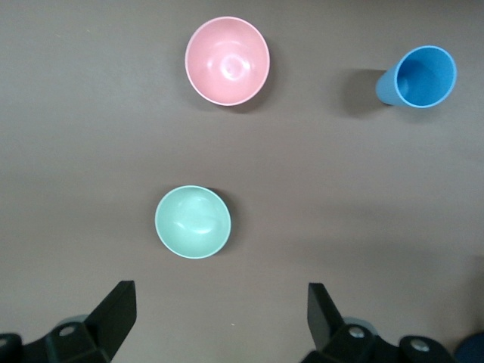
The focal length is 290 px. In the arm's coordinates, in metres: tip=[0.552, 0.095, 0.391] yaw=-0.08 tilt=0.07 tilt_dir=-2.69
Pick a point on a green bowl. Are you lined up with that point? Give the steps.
Green bowl: pixel (192, 217)
Where the gripper would land: (249, 182)
Error right in the picture ≈ -0.110 m
Error up in the picture ≈ -0.067 m
Picture right, in the arm's axes = (cos(yaw), sin(yaw)) = (cos(-0.08), sin(-0.08)) = (0.997, -0.080)
Picture up, in the arm's axes = (-sin(yaw), cos(yaw)) = (0.080, 0.997)
Move = error right × picture right + error up × picture up = -0.110 × (0.997, -0.080) + (-0.067) × (0.080, 0.997) = (-0.115, -0.058) m
Goal = tip + move = (0.552, 0.095) + (-0.115, -0.058) = (0.437, 0.037) m
Distance to move = √((-0.115)² + (-0.058)²) = 0.129 m
Lined up (within 0.02 m)? 0.129 ≥ 0.02, so no
